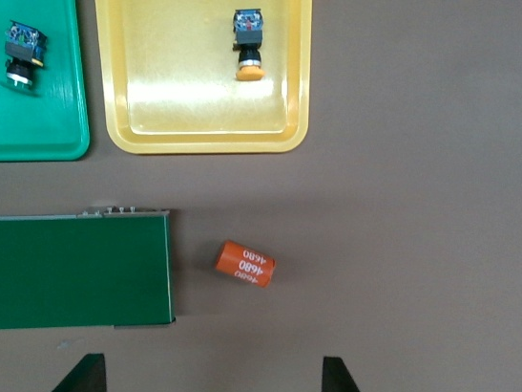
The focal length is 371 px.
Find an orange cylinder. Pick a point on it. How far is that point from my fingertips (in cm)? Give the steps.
Where the fingertips would meet: at (218, 365), depth: about 16.4 cm
Orange cylinder: at (245, 262), depth: about 52.1 cm
Ahead = object depth - fingertip depth = 52.1 - 16.4 = 35.7 cm
Right of the fingertips: about 1.6 cm
Down from the fingertips: about -1.5 cm
Straight-line distance = sqrt(ahead^2 + right^2 + down^2) = sqrt(35.7^2 + 1.6^2 + (-1.5)^2) = 35.8 cm
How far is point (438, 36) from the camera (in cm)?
50.2
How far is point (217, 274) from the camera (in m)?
0.566
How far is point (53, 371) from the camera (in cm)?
58.7
